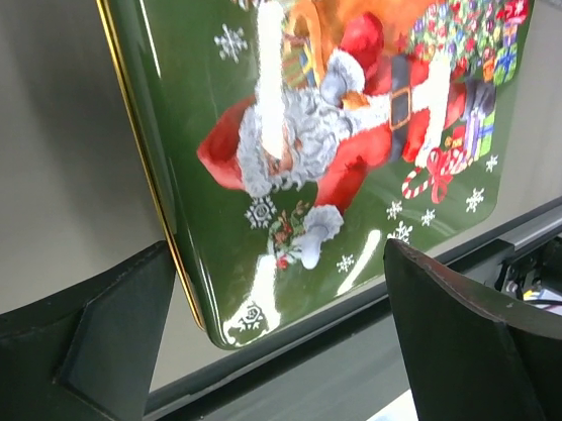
Q1. Depth to the spot at pixel (230,20), please. Reply in plain English.
A1. The distance from the camera to the spot at pixel (230,20) is 5.1 in.

Q2. Need depth of the spot at pixel (1,411) from the camera. Reply in plain English.
A2. The spot at pixel (1,411) appears at a camera distance of 2.4 in.

Q3. Depth to the spot at pixel (461,24), please. Reply in plain English.
A3. Seen from the camera, the spot at pixel (461,24) lies at a depth of 7.0 in.

Q4. The spot at pixel (18,373) — depth? Reply in plain English.
A4. Measured from the camera, the spot at pixel (18,373) is 2.4 in away.

Q5. The spot at pixel (93,354) from the spot at pixel (1,411), distance? Reply in plain English.
A5. The straight-line distance between the spot at pixel (93,354) and the spot at pixel (1,411) is 1.0 in.

